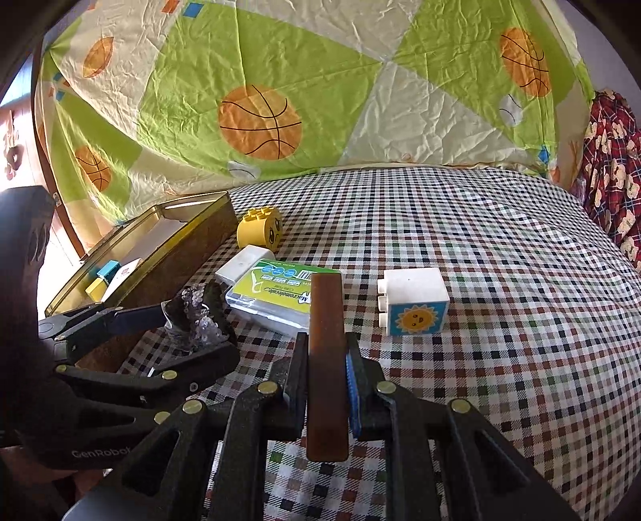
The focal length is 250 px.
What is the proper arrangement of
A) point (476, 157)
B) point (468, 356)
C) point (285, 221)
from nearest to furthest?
point (468, 356) → point (285, 221) → point (476, 157)

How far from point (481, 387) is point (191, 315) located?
19.4cm

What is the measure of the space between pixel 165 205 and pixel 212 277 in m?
0.240

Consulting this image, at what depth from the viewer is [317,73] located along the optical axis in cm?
30.9

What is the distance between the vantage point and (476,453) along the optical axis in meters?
0.044

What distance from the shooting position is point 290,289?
0.541 feet

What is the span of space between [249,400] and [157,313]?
132mm

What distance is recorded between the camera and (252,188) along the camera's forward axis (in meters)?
0.454

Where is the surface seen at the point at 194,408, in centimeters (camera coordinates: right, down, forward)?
(-4.2, 4.3, 6.4)

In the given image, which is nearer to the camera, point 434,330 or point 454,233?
point 434,330

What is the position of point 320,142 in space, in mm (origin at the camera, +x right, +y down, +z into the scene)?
(-6, -239, 394)

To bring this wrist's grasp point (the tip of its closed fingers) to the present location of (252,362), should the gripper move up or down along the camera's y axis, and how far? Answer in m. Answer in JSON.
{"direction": "down", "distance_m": 0.021}

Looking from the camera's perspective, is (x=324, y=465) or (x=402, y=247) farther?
(x=402, y=247)

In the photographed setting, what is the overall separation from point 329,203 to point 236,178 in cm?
25.9

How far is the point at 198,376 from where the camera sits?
0.326 feet

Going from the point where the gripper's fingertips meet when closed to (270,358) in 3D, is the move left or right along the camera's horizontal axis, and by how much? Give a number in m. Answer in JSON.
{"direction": "left", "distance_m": 0.036}

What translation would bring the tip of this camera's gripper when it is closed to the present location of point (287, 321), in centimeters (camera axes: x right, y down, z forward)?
(-2.4, -0.8, 2.3)

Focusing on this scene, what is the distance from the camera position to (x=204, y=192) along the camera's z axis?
498mm

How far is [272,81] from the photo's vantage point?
12.56 inches

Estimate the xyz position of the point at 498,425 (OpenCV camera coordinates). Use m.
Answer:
(0.094, 0.080, 0.089)

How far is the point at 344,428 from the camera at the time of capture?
3.17 inches

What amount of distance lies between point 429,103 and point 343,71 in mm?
156

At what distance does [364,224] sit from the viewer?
0.889 feet

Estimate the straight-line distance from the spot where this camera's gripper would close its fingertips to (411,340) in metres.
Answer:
0.059

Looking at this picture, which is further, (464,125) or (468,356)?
(464,125)

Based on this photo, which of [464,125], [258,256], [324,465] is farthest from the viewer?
[464,125]

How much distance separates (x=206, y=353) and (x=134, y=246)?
1.169ft
